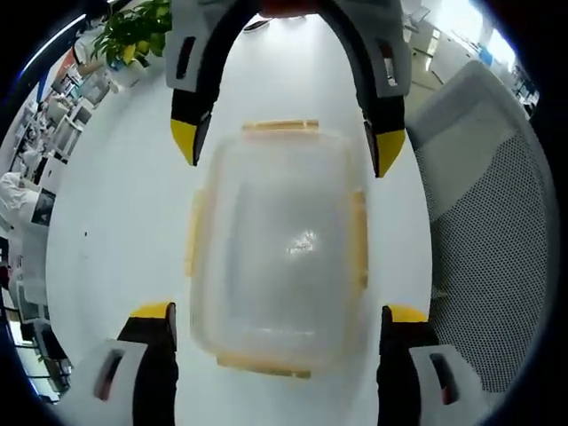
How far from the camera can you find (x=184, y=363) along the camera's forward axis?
16.0 cm

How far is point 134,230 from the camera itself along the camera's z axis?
0.216 meters

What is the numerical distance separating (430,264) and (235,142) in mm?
281

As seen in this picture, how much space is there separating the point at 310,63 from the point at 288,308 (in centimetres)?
39.7

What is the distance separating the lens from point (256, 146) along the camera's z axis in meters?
0.220

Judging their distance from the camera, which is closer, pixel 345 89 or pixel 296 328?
pixel 296 328

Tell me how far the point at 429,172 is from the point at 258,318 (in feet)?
0.936

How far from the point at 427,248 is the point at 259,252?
0.187 m

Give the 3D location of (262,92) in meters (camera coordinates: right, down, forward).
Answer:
(-0.031, -0.202, 0.249)

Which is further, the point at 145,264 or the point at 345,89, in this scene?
the point at 345,89

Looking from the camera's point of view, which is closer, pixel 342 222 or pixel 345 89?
pixel 342 222

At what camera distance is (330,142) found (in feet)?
0.686

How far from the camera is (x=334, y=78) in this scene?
0.244 meters

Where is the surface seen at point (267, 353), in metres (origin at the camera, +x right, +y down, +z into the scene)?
(-0.015, 0.137, 0.157)

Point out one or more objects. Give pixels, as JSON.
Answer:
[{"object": "clear plastic container", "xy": [280, 239]}, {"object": "grey mesh office chair", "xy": [497, 221]}, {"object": "potted plant", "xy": [134, 35]}, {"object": "white table", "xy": [116, 204]}]

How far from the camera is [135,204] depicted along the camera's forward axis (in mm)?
228

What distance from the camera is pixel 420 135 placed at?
19.8 centimetres

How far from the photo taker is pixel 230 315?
17.2cm
